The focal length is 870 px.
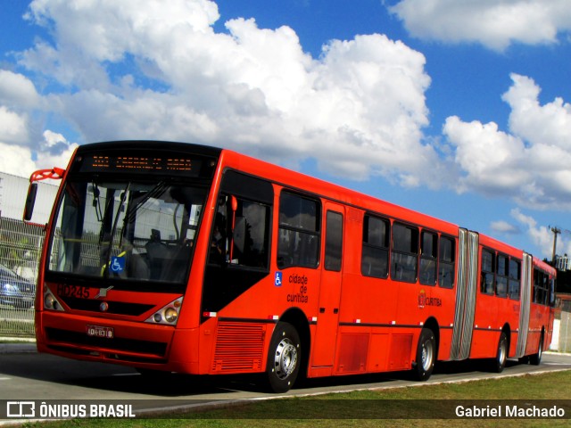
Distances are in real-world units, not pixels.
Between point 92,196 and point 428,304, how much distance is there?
30.1 feet

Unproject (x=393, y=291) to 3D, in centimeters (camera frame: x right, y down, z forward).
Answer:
(208, 148, 1669)

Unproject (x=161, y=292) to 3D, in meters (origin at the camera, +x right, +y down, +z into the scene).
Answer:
(-1.52, 0.97, 10.73)

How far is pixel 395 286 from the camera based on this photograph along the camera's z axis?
1677cm

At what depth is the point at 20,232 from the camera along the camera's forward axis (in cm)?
1925

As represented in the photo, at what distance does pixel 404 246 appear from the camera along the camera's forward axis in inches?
679

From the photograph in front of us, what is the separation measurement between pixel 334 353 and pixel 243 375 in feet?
5.12

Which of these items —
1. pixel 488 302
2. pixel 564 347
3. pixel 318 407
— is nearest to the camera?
pixel 318 407

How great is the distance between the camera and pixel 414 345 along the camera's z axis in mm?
17797

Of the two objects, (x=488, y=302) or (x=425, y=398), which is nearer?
(x=425, y=398)

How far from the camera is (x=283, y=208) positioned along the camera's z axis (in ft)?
41.8

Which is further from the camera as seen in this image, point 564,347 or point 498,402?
point 564,347

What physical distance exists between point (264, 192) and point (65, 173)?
109 inches

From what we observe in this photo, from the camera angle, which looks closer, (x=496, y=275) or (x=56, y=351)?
(x=56, y=351)

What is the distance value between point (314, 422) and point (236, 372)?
2241 mm

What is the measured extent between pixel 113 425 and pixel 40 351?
385cm

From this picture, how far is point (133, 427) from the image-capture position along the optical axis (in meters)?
7.93

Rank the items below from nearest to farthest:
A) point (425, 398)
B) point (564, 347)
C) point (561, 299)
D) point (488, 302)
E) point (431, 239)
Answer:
point (425, 398) < point (431, 239) < point (488, 302) < point (564, 347) < point (561, 299)

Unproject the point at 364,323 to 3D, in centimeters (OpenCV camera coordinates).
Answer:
(140, 194, 1548)

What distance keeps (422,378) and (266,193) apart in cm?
745

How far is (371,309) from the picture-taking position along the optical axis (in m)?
15.7

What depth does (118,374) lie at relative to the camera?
1391cm

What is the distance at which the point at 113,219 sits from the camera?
1120cm
